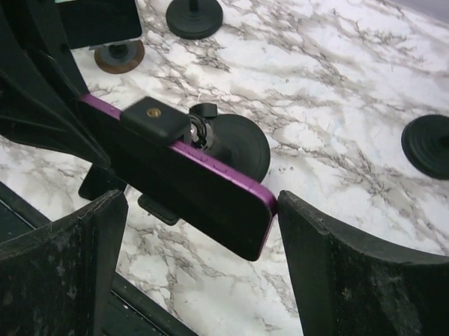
Input: Find: distance between gripper tips and the purple-cased smartphone at (244, 182). I need it in meters. Digits only.
Output: 0.024
